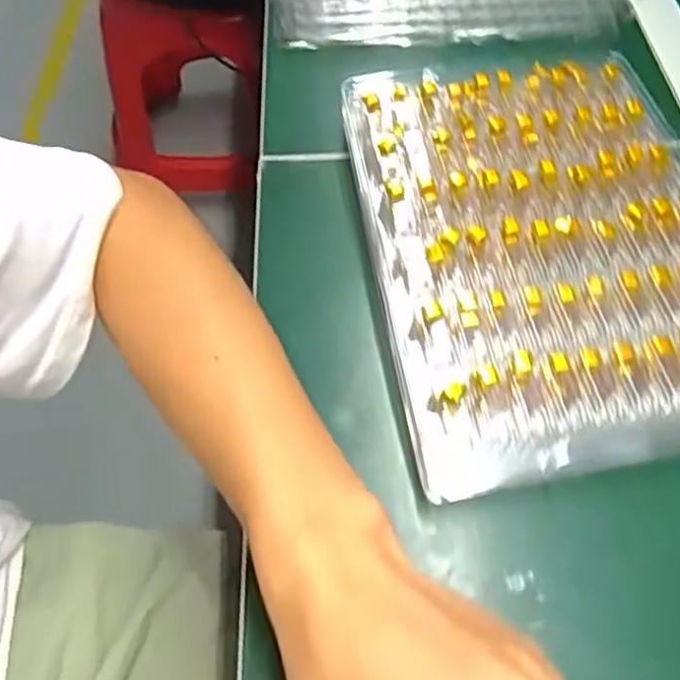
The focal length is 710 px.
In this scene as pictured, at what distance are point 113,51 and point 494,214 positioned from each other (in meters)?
0.979

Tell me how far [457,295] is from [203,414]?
5.38 inches

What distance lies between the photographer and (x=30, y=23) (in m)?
1.149

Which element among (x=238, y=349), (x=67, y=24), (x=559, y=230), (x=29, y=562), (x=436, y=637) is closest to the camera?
(x=436, y=637)

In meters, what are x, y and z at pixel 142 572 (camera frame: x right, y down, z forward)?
(-0.120, 0.138, 0.478)

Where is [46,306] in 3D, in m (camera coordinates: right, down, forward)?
(-0.133, -0.018, 0.333)

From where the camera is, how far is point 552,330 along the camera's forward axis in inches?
13.96

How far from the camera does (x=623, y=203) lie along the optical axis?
0.388 meters

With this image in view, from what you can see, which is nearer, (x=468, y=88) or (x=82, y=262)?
(x=82, y=262)

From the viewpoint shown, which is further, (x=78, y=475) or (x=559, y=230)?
(x=78, y=475)

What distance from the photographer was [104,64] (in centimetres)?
116.8

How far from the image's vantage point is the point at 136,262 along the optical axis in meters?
0.355

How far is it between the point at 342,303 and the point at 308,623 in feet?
0.613

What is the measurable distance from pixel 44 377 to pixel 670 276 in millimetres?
319

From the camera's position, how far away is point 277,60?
518mm

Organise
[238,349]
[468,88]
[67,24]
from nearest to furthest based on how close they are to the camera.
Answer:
[238,349], [468,88], [67,24]

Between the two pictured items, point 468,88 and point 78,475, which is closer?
point 468,88

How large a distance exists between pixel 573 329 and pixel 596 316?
16mm

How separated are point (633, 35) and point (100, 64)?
0.953 m

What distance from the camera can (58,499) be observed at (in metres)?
0.598

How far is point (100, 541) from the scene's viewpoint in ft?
1.634

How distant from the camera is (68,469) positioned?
598mm

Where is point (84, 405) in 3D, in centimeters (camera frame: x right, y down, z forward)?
(-20.3, 4.7, 59.8)
